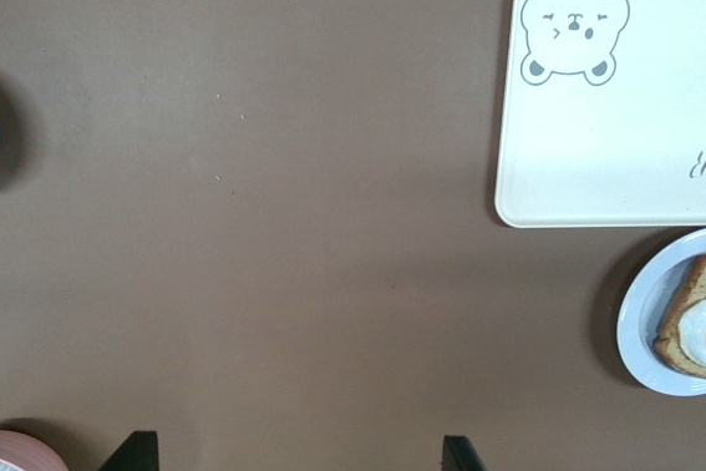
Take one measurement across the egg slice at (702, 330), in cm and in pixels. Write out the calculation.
True span ≈ 7.9 cm
Edges: (702, 300), (702, 364)
Span in pixels = 364 − 300 = 64 px
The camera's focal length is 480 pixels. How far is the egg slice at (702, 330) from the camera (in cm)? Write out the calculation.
Distance from the camera = focal length × true span / span in pixels = 480 × 7.9 / 64 = 59.2 cm
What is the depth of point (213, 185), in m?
0.53
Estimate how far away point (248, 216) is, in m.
0.55
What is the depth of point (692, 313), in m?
0.57
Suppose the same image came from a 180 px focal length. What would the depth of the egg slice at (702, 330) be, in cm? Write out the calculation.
Distance from the camera = focal length × true span / span in pixels = 180 × 7.9 / 64 = 22.2 cm
